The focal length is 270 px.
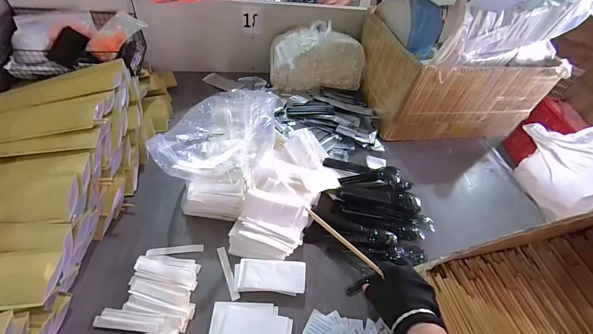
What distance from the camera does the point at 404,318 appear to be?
0.350m

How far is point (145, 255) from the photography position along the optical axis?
456mm

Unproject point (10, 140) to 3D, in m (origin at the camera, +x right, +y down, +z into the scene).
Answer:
(-0.509, -0.048, 0.488)

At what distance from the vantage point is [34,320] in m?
0.346

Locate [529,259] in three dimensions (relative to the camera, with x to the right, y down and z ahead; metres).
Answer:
(0.433, 0.172, 0.508)

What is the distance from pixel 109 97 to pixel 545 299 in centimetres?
85.0

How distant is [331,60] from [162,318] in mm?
667

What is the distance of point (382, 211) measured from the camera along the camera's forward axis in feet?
1.786

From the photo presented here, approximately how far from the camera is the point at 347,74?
782 millimetres

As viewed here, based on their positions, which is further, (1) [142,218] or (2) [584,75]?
(2) [584,75]

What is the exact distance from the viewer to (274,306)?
431 mm

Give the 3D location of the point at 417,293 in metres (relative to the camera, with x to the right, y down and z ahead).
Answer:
(0.166, 0.172, 0.375)

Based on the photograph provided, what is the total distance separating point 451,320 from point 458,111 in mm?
475

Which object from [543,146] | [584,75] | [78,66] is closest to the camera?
[78,66]

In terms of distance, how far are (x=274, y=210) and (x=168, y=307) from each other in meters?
0.212

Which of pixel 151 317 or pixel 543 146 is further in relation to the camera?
pixel 543 146

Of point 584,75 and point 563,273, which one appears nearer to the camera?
point 563,273

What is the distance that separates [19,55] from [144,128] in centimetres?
30.4

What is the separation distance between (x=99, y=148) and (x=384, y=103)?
2.003ft

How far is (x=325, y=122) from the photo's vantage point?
0.691 m

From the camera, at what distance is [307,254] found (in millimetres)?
491

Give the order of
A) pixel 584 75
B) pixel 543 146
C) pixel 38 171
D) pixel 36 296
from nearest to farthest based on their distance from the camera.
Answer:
pixel 36 296
pixel 38 171
pixel 543 146
pixel 584 75

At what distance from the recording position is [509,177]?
680 mm
